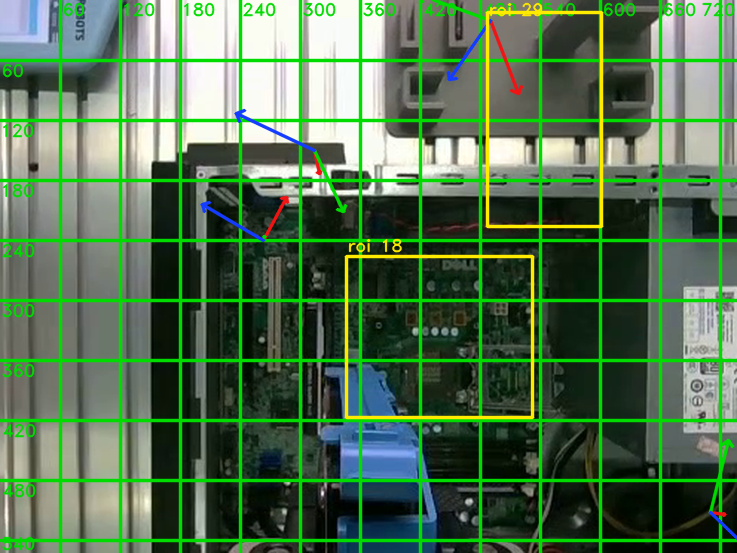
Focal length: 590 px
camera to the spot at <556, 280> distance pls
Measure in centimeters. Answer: 45.3 centimeters
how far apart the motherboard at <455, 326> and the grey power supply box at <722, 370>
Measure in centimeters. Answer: 18.1 centimeters
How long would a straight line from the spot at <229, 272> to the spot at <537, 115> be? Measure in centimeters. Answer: 27.1 centimeters
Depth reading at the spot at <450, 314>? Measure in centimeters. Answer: 45.4 centimeters
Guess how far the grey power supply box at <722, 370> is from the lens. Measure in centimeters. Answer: 32.1 centimeters
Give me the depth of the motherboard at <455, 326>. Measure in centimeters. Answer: 45.4 centimeters
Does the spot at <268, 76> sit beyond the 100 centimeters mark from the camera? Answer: nope
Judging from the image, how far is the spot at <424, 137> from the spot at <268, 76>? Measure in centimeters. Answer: 13.4 centimeters
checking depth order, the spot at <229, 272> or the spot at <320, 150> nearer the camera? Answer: the spot at <320, 150>
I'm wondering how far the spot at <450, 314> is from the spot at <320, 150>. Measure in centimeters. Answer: 18.4 centimeters
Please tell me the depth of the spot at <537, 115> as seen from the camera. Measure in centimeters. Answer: 47.5 centimeters
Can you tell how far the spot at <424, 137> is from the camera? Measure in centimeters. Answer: 47.5 centimeters
